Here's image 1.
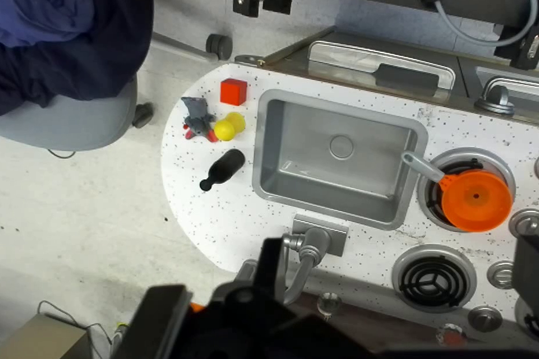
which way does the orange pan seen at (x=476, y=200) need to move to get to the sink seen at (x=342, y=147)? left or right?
left
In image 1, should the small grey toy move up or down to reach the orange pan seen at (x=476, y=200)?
down
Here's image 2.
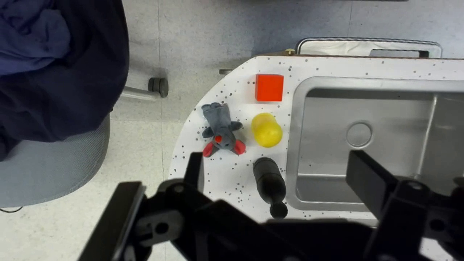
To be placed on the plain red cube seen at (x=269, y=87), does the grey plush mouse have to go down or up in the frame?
up
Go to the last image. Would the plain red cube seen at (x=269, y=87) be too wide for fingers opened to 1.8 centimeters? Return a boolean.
true
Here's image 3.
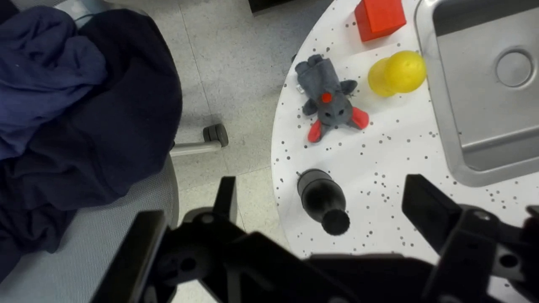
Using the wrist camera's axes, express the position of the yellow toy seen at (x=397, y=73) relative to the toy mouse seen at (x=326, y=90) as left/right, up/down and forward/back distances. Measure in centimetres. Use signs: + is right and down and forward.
(+4.9, -0.8, -2.3)
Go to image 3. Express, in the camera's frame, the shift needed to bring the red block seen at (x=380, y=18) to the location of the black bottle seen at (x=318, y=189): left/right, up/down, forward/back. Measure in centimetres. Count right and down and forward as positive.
(-5.2, +13.2, -2.3)
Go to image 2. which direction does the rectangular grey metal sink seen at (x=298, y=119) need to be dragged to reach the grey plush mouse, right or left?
left
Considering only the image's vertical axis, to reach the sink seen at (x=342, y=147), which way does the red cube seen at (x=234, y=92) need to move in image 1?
down
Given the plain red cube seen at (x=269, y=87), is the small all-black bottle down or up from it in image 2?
down
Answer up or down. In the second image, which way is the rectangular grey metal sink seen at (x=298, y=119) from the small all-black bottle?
up
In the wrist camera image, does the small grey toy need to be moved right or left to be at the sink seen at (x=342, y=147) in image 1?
right
